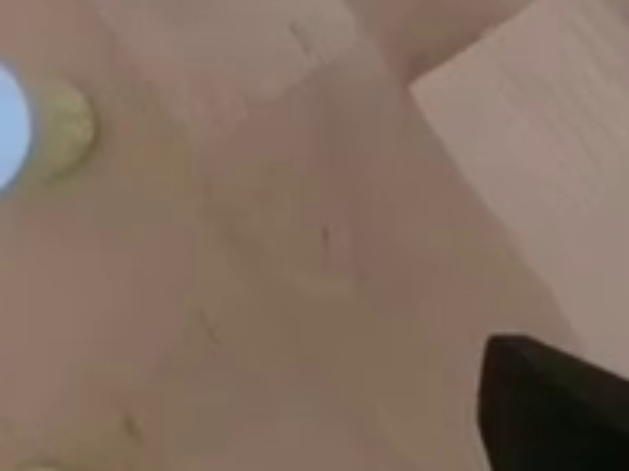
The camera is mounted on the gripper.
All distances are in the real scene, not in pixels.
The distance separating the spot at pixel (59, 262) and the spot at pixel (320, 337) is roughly 6.3 centimeters.
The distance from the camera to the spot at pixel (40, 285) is 24.1 centimeters.
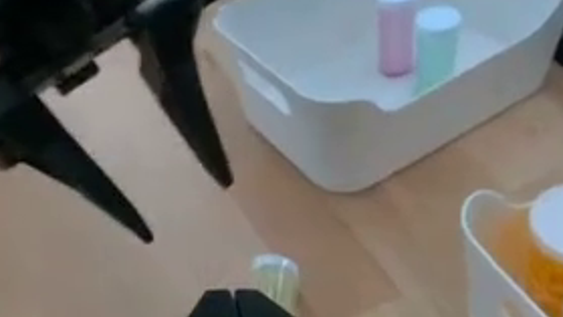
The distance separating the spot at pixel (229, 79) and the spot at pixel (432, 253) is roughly 21.9 centimeters.
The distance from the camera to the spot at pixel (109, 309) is 37.2 centimeters.
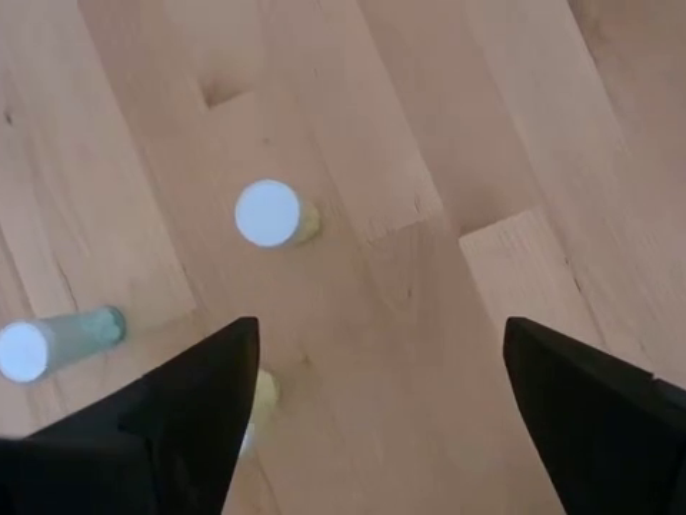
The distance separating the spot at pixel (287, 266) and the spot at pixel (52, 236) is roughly 13.8 centimeters.
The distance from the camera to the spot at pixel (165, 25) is 25.0 centimeters.
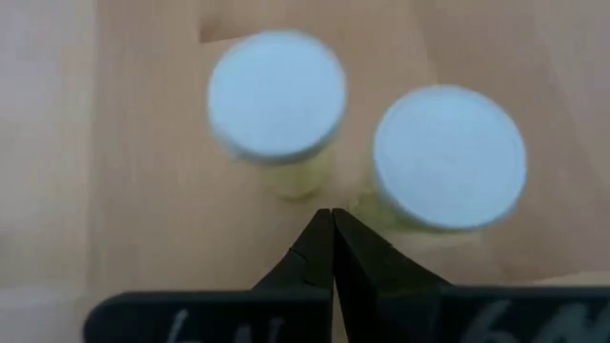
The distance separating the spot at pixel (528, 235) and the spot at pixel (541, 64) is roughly 7.2 centimeters.
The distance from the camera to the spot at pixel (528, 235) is 10.9 centimeters.
